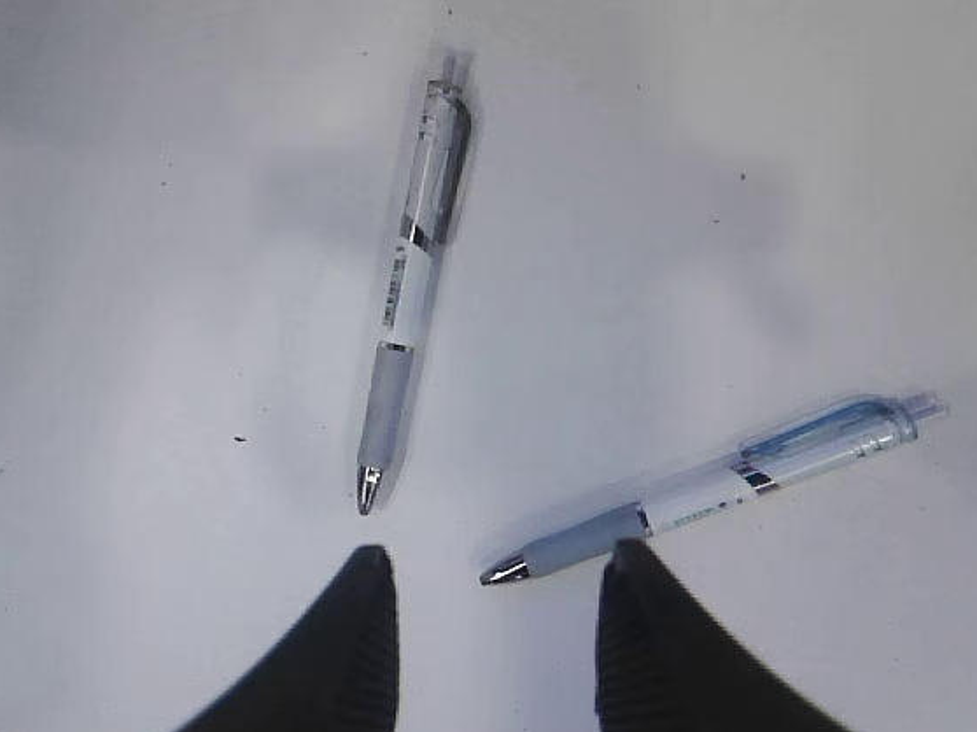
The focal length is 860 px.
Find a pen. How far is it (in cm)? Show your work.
Pixel: (858, 428)
Opposite edges: (496, 563), (937, 398)
Size in pixels = √((937 - 496)² + (563 - 398)²) = 471 px
Physical size ≈ 14.4 cm
Distance = focal length · physical size / size in pixels = 860 · 14.4 / 471 = 26.3 cm
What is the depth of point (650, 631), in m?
0.091
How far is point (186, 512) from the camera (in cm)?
29.1
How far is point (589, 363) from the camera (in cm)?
27.4
